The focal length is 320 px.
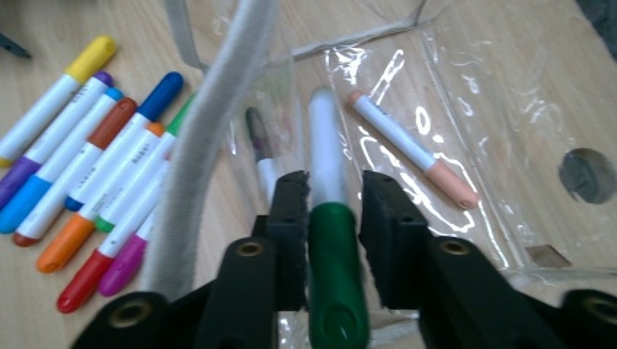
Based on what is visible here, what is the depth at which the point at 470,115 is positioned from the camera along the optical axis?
0.28 metres

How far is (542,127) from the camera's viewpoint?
27.7cm

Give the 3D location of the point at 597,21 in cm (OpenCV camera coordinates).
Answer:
(27.9, -14.9, 30.3)

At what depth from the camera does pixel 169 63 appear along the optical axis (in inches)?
10.99

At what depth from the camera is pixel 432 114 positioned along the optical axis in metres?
0.28

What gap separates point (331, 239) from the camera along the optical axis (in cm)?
9.1

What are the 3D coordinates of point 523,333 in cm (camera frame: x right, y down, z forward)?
(3.3, 2.4, 4.8)

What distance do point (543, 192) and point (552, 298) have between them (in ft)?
0.28

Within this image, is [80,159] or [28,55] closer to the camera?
[80,159]

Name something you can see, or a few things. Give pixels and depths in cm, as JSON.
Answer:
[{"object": "peach-capped marker", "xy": [411, 149], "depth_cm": 25.6}, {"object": "green-capped marker", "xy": [331, 240], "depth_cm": 9.1}, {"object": "pouch", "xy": [495, 93], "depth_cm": 28.3}]

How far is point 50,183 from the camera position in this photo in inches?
9.42

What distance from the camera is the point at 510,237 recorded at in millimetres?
254

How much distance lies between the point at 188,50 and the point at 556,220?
1.007 feet

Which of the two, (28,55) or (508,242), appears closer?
(508,242)

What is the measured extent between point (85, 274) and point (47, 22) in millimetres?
232

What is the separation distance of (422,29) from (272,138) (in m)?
0.18

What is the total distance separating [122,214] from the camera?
0.776 feet
